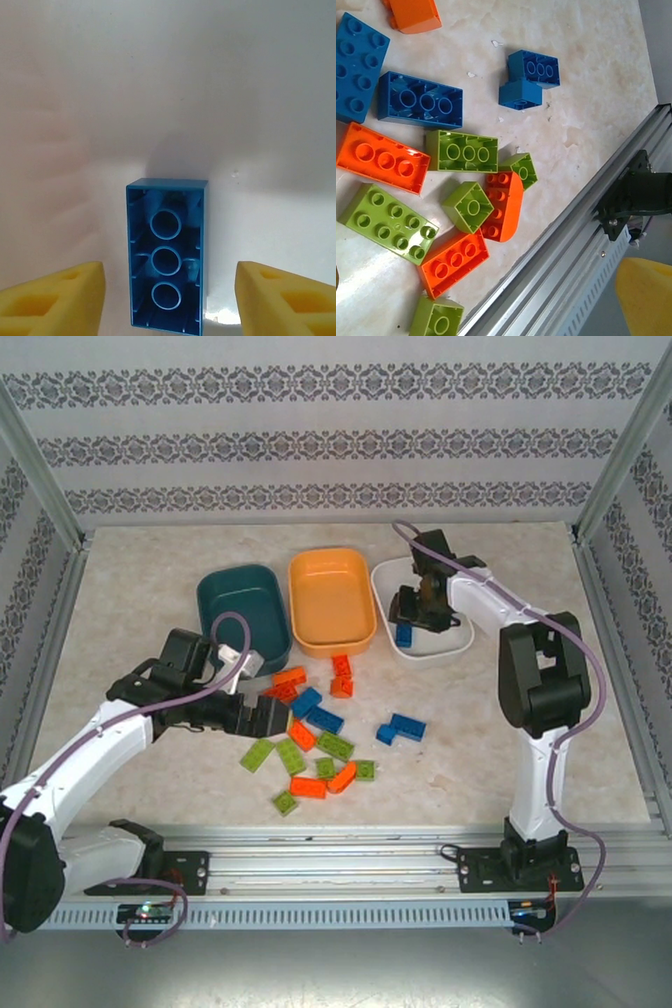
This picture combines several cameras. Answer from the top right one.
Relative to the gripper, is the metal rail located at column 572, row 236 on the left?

No.

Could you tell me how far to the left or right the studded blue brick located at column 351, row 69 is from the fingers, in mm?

80 millimeters to the left or so.

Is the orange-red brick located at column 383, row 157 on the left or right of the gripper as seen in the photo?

Left for the orange-red brick located at column 383, row 157.

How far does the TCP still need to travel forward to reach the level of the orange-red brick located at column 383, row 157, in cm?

11.3 centimeters ahead.

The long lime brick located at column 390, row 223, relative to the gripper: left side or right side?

Going by the photo, left.

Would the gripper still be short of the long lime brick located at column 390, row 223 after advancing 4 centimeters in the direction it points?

Yes.

